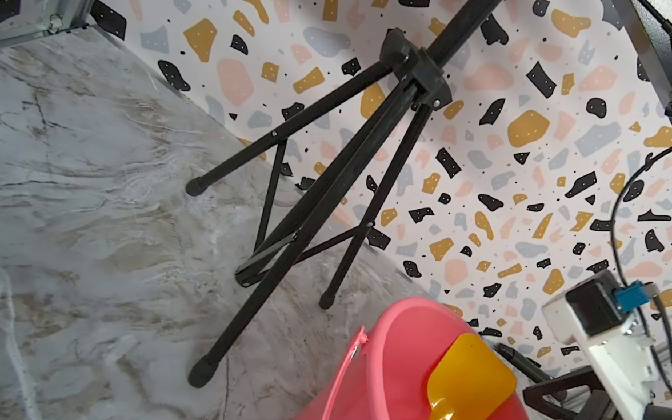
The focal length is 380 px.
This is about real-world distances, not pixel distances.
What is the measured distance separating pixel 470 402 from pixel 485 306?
44.0 cm

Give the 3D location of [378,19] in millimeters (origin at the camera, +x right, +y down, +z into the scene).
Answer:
(65, -247, 556)

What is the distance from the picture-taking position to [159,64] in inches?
25.34

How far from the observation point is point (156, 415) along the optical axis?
334 millimetres

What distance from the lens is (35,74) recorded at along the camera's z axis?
486 mm

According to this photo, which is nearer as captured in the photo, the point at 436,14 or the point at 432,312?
the point at 432,312

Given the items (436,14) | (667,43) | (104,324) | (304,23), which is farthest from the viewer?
(304,23)

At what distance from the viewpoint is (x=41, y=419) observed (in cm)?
29.6

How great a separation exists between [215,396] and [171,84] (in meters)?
0.46

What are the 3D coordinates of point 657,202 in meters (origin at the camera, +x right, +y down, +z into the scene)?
(0.580, -0.015, 0.598)

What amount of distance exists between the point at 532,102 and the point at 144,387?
590 mm

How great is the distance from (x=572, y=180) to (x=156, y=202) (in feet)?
2.03

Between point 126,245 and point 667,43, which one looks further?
point 126,245

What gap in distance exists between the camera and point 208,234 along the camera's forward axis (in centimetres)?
48.7

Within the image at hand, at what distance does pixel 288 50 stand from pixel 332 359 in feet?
1.35

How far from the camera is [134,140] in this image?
509 mm

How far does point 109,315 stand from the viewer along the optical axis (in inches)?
14.39

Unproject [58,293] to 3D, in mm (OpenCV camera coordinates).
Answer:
(-216, 65, 355)

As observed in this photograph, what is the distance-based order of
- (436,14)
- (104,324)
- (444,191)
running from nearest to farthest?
(104,324) < (436,14) < (444,191)

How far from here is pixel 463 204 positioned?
66.2 centimetres

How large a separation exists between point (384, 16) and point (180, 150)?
0.32 meters

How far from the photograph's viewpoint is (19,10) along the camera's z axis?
56.2 cm

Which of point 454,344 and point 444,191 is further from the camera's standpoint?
point 444,191
